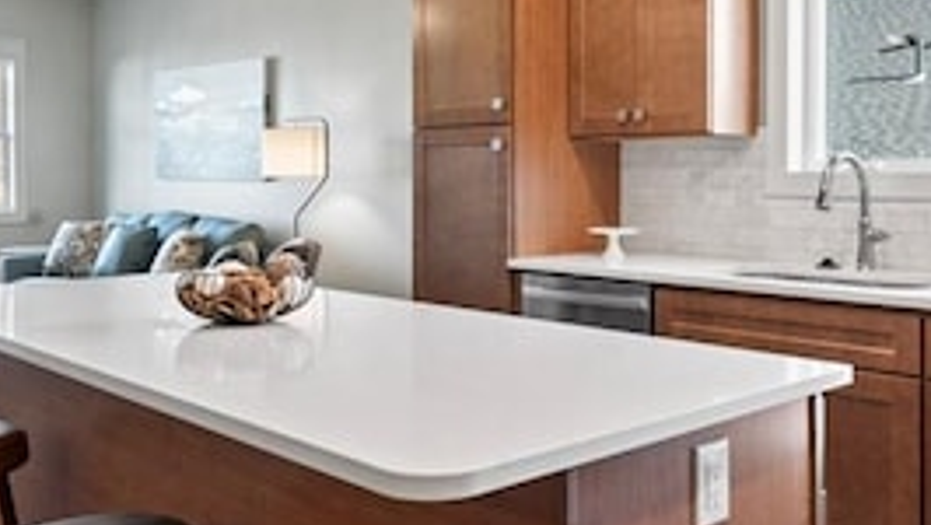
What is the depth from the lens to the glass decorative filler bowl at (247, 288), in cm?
235.9
